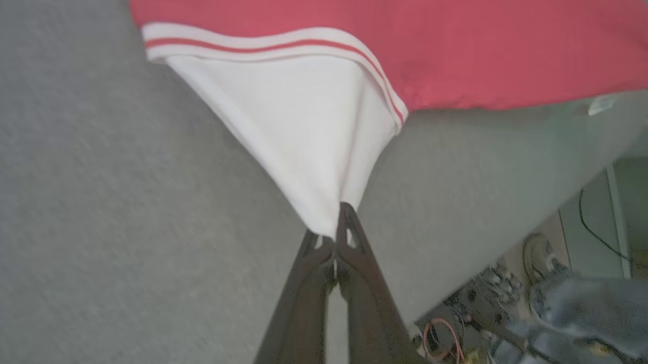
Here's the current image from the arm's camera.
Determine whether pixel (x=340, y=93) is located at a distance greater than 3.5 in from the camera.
Yep

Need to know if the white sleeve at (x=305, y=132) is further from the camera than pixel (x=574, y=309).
Nope

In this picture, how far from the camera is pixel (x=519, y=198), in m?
0.302 m.

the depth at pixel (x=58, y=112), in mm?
The depth is 148 mm.

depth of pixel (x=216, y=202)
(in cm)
Around 17.8 cm.

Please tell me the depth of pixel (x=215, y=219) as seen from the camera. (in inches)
7.0 in.

